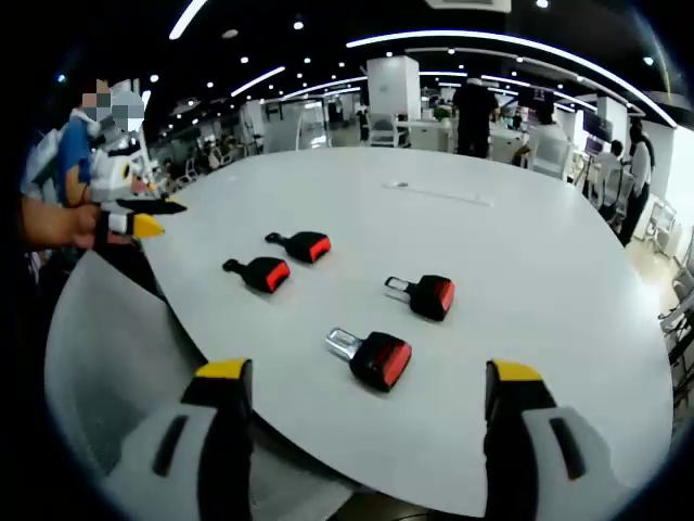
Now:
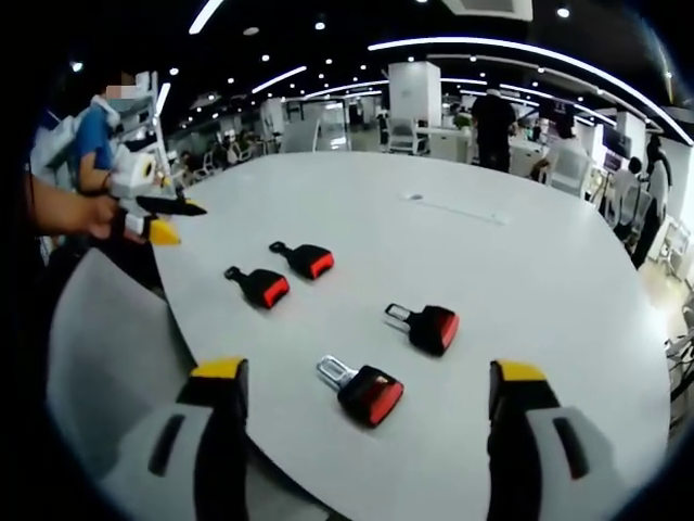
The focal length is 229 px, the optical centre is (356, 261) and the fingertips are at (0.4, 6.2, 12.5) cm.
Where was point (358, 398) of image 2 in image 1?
[369, 364]
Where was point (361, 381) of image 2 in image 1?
[370, 347]
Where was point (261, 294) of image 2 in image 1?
[263, 279]
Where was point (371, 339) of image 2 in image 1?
[374, 309]
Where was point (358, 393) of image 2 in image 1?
[369, 359]
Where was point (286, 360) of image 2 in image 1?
[294, 338]
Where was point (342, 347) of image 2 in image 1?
[347, 319]
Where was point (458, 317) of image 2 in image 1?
[453, 284]
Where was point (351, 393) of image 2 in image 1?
[362, 360]
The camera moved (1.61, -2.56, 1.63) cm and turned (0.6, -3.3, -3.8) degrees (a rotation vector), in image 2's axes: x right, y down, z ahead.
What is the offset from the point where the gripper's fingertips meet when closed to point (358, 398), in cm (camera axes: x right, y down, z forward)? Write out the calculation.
In image 1: (369, 364)
Lens distortion: too large to triangulate
Estimated depth: about 17.5 cm
Right of the camera: about 0.2 cm
Down from the camera: about 12.0 cm
Offset = (right, down, depth) - fingertips = (0.2, 12.0, 17.5) - (0.4, 6.2, 12.5) = (-0.2, 5.8, 5.0) cm
Between the fingers? no
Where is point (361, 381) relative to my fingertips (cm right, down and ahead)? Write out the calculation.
In image 1: (370, 347)
Lens distortion: too large to triangulate
Estimated depth: about 18.9 cm
Right of the camera: about 0.5 cm
Down from the camera: about 10.9 cm
Offset = (right, down, depth) - fingertips = (0.5, 10.9, 18.9) - (0.4, 6.2, 12.5) = (0.1, 4.7, 6.4) cm
Between the fingers? no
